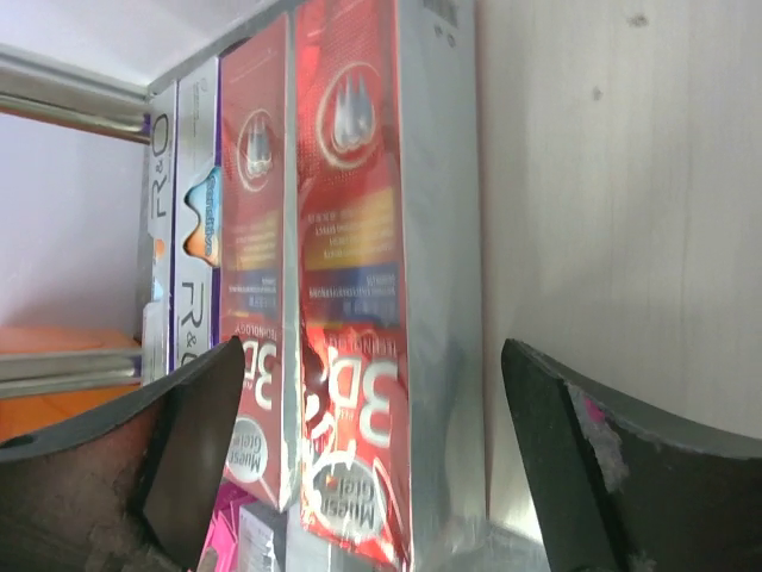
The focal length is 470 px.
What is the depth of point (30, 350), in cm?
44.6
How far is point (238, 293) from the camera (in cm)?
20.6
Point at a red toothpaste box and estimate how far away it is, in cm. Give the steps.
Pixel: (257, 309)
Edge pixels: (253, 38), (263, 501)
Size in the image = sqrt((263 - 253)**2 + (501 - 38)**2) = 463 px
True size ~ 19.5 cm
Distance from the camera = focal length * true size / size in the image = 470 * 19.5 / 463 = 19.8 cm
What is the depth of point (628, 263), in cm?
12.8
